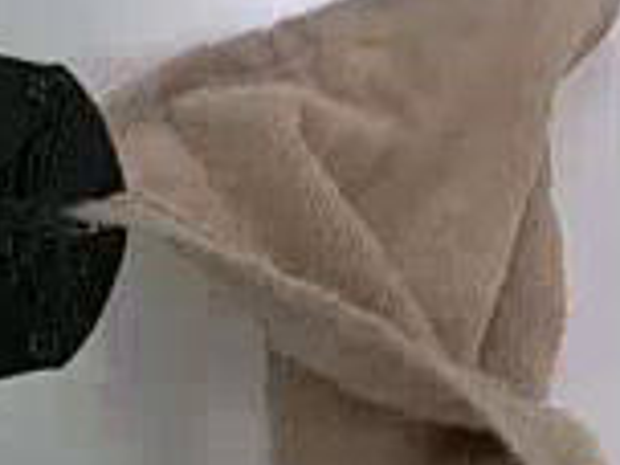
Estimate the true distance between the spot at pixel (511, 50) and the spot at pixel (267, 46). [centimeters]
10.7 centimeters.
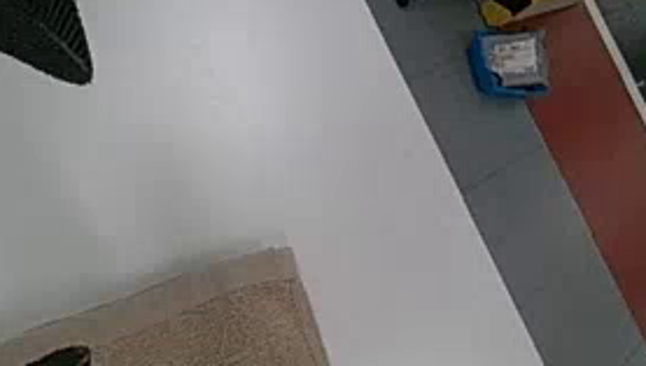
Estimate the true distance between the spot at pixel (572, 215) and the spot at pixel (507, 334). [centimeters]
175.1 centimeters.
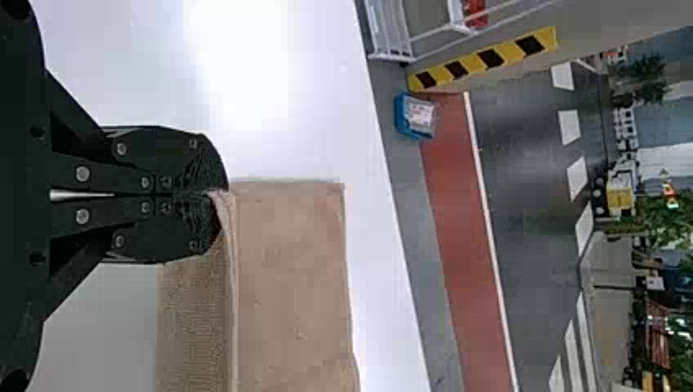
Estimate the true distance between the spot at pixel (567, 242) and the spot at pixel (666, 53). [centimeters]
988.3 centimeters.
